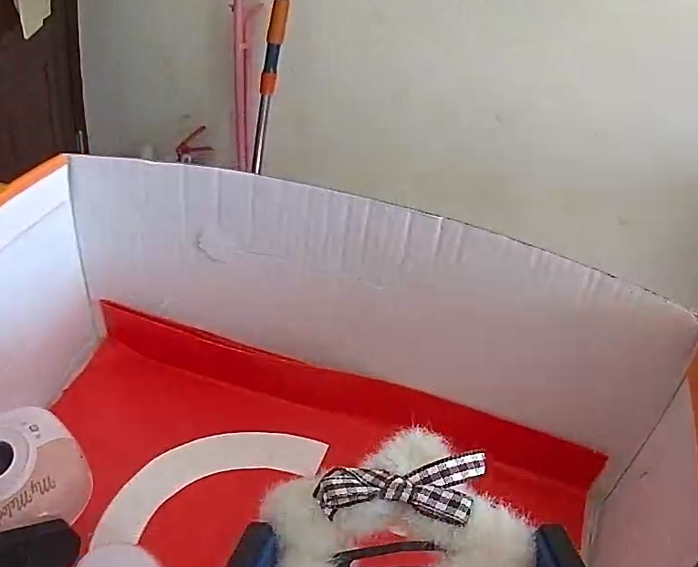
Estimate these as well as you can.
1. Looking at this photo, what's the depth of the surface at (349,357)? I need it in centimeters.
22.9 cm
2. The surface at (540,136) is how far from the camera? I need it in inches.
41.7 in
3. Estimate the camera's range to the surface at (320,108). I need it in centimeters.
120.3 cm
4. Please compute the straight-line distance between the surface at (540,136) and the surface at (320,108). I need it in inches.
18.3 in
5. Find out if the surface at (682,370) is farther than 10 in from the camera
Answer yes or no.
No
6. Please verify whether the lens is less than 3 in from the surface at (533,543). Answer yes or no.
No
